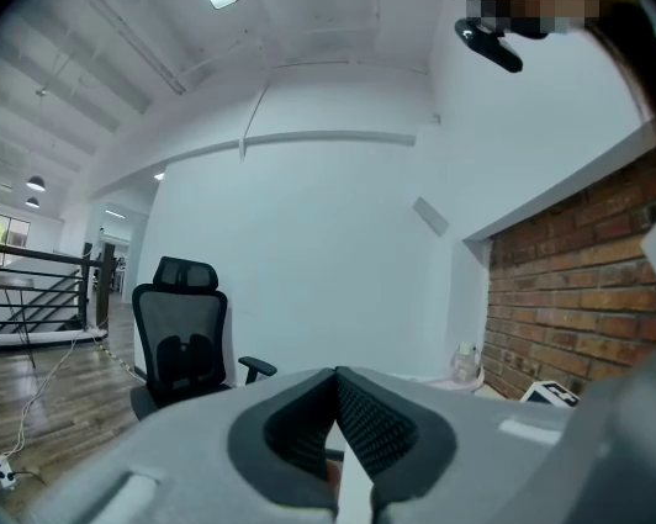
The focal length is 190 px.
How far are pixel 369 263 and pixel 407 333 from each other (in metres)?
0.423

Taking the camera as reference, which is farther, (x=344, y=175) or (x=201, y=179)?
(x=201, y=179)

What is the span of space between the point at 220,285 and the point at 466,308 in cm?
140.9

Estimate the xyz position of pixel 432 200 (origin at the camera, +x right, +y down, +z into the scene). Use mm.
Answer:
(525, -322, 856)

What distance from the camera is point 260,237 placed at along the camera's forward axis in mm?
1120

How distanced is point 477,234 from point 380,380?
0.902m

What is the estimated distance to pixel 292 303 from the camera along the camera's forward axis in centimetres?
101.1

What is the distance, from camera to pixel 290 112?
3.950ft

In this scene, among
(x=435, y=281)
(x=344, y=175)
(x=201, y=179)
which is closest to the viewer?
(x=435, y=281)

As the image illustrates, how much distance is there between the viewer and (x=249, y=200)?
1.183 meters

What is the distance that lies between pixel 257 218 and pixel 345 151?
717mm

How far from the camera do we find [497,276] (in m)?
0.658

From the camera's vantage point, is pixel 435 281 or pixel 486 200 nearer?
pixel 486 200

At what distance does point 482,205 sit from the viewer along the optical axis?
2.013 feet

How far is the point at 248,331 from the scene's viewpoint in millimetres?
1030

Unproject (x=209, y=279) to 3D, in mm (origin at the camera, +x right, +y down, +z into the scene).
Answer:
(-671, 88, 952)

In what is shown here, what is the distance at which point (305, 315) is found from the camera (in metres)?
0.987

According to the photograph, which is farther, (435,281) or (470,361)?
(435,281)

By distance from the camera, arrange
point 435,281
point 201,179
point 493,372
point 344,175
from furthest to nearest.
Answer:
1. point 201,179
2. point 344,175
3. point 435,281
4. point 493,372

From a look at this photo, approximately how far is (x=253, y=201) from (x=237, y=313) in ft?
2.391

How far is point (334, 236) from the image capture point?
3.414 ft

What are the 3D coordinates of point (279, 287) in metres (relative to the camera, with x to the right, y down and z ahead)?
(-0.280, 0.146, 1.043)

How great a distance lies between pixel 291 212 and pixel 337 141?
23.10 inches
